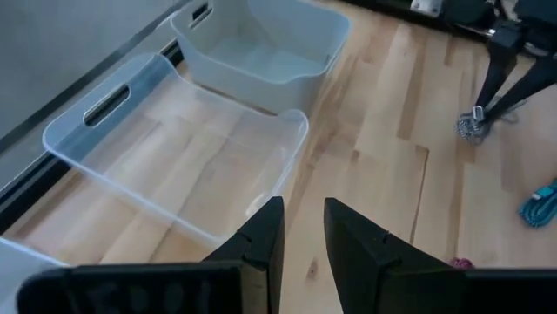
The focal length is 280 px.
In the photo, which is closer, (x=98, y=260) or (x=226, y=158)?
(x=98, y=260)

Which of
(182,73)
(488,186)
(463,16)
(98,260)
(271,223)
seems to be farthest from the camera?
(463,16)

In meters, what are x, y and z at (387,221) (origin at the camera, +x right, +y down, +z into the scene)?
(0.112, 0.064, 0.294)

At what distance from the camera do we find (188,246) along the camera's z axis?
0.866ft

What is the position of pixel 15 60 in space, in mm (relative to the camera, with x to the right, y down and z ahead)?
(-1503, -558, 1579)

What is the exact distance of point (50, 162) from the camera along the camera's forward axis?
284mm

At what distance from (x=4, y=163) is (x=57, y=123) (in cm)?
10.4

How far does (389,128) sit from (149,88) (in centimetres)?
30.7

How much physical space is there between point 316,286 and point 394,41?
0.412 meters

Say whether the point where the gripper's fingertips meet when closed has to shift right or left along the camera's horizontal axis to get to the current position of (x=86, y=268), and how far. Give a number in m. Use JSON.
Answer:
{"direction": "left", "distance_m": 0.035}

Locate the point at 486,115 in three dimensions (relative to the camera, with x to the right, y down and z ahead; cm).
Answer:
(22.2, -4.7, 30.0)

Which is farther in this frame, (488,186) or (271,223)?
(488,186)

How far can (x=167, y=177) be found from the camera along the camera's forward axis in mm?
300

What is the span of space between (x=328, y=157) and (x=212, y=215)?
147 mm

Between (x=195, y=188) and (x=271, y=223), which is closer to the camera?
(x=271, y=223)

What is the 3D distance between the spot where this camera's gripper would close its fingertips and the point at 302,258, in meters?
0.175

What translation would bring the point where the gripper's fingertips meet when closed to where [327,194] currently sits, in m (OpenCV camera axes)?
(0.040, 0.018, 0.196)

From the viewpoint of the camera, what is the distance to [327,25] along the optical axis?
374mm

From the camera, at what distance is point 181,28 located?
347mm

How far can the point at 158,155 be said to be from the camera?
12.32 inches

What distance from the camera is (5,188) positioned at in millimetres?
266

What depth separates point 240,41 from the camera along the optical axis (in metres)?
0.434

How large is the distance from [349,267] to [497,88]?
32.5cm

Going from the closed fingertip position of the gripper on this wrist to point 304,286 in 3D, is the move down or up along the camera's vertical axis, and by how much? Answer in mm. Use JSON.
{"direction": "down", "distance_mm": 96}

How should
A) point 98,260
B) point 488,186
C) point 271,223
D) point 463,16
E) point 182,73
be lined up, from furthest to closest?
1. point 463,16
2. point 182,73
3. point 488,186
4. point 98,260
5. point 271,223

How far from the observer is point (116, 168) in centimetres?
30.0

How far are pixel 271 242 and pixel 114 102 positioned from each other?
294 mm
